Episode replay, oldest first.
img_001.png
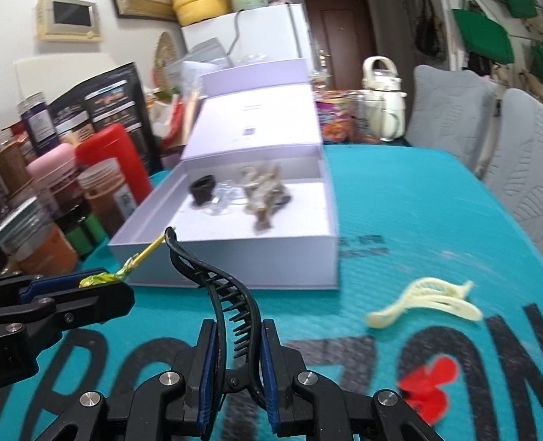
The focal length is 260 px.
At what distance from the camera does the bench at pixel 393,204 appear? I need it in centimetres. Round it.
32 cm.
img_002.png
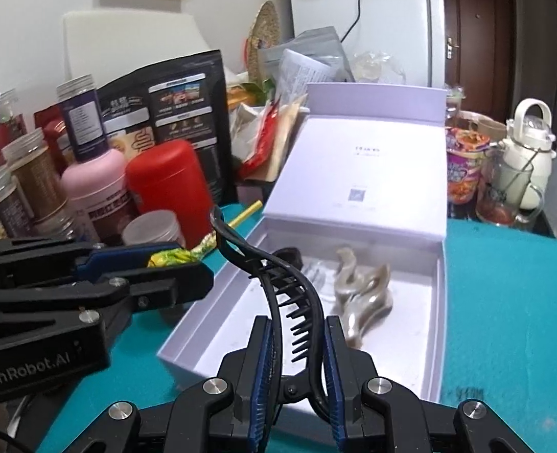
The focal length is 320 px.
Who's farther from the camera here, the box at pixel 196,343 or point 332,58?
Point 332,58.
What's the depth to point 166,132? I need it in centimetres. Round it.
44 cm.
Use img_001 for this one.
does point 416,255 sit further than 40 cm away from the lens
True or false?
False.
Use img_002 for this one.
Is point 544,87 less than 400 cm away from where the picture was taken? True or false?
True.
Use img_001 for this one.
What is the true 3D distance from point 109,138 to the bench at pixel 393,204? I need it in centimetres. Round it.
43 cm.
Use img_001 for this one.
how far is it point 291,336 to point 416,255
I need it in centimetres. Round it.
16 cm.
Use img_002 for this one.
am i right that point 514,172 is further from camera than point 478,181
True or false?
False.
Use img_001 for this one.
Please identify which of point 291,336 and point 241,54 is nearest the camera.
Point 291,336.
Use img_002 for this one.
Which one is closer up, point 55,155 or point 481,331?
Point 481,331.
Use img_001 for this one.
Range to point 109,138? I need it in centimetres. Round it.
36 cm.
